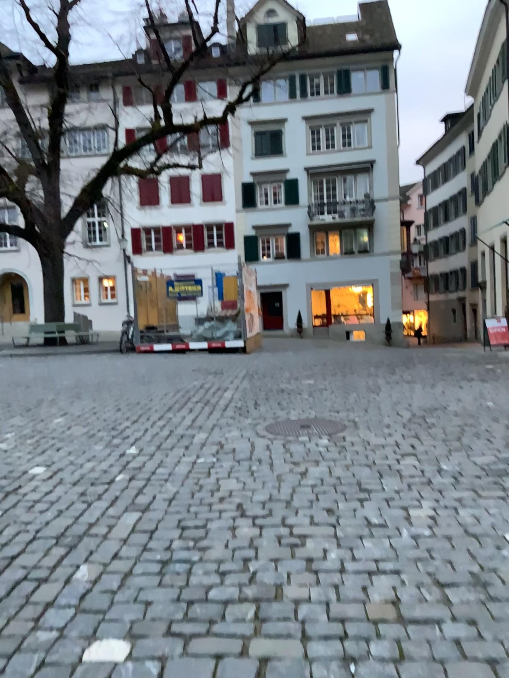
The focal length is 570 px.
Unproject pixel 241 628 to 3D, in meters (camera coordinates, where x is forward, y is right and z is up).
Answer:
(2.21, -0.05, -1.15)

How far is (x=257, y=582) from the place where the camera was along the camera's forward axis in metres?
2.58

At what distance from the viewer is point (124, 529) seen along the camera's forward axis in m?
3.21

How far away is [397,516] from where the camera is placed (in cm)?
326

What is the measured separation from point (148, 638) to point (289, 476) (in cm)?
200

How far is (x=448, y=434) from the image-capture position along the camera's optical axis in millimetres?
4898

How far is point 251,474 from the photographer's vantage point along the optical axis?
13.6 ft

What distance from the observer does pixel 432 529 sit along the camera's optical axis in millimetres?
3068

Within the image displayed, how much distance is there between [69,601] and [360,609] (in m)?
1.26

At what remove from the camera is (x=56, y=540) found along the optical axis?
10.2 ft

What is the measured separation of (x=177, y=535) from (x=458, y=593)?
57.9 inches

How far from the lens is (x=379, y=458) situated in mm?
4367

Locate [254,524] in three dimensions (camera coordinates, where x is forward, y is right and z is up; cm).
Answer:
(323, 1, -110)

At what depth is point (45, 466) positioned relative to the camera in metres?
4.43

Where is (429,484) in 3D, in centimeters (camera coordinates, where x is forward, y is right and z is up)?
(374, 116, -101)
